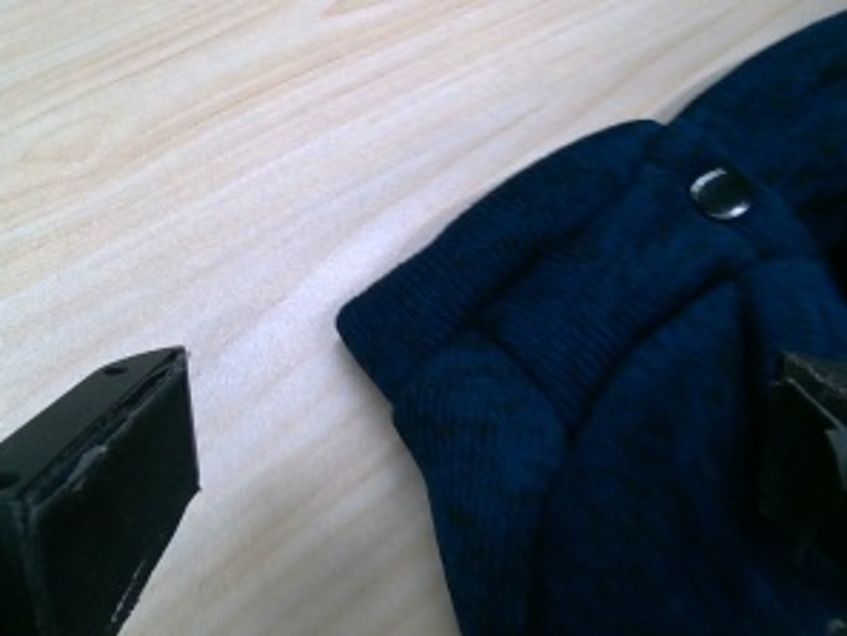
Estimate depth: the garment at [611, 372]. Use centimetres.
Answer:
The garment at [611, 372] sits about 10.9 centimetres away.
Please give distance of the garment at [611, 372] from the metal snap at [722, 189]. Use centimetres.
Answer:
I'd say 5.1 centimetres.
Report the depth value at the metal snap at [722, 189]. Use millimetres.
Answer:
Around 129 millimetres.
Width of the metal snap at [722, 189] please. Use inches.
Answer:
Approximately 0.5 inches.
